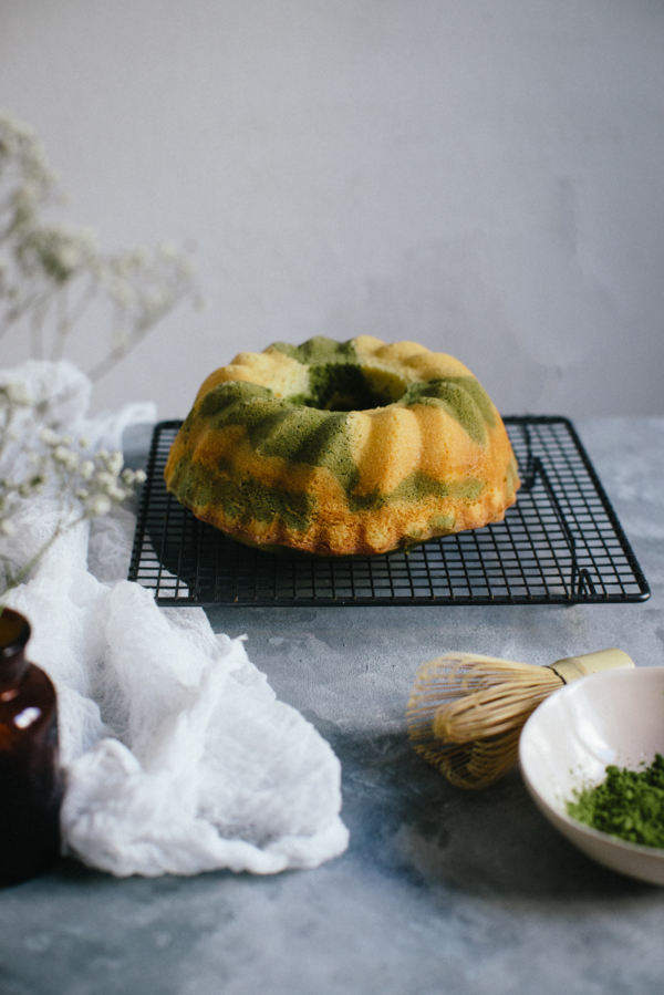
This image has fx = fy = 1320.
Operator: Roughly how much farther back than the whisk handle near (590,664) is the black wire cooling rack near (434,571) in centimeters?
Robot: 13.5 centimetres
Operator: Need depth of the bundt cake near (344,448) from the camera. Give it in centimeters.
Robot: 76.1 centimetres
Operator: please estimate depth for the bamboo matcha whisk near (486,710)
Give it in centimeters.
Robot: 64.5 centimetres
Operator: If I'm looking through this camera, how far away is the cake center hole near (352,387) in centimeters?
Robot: 87.1 centimetres
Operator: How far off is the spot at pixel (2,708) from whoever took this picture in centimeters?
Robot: 56.9 centimetres
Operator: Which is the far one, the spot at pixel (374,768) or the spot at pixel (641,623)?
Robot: the spot at pixel (641,623)
